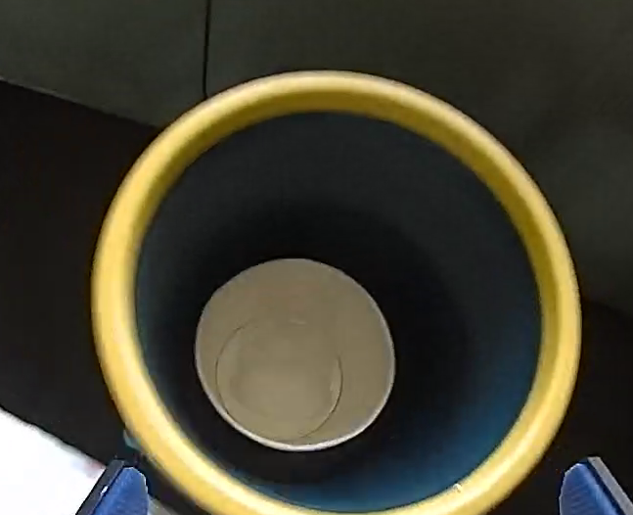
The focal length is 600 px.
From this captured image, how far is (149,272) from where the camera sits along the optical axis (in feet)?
0.948

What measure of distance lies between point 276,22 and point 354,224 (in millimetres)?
367

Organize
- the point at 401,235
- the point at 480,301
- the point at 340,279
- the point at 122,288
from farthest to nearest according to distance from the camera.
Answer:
the point at 340,279, the point at 401,235, the point at 480,301, the point at 122,288

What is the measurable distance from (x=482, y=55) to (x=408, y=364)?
0.367m

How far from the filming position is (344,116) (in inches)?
12.64

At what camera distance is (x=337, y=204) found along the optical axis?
37.6cm

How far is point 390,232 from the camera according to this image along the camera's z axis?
38.6 cm

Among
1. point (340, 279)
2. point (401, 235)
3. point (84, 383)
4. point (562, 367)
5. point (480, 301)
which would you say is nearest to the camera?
point (562, 367)

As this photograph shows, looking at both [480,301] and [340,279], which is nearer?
[480,301]

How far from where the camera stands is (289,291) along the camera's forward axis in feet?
1.359

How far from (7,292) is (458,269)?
735mm

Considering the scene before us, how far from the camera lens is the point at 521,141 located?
70.2cm

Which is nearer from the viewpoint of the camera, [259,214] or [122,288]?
[122,288]

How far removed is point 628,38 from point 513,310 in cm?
35.9

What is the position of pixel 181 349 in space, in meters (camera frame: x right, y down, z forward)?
(-0.082, 0.055, 0.358)

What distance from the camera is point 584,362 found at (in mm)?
974

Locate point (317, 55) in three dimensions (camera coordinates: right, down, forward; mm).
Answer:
(-1, -239, 684)

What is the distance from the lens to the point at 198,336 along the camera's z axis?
0.390 m

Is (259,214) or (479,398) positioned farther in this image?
(259,214)

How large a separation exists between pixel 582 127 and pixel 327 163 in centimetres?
42.7

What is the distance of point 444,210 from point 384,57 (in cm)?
36.2

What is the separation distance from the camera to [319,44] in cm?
66.6

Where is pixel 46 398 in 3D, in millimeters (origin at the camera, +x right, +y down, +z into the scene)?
(-394, 196, 796)
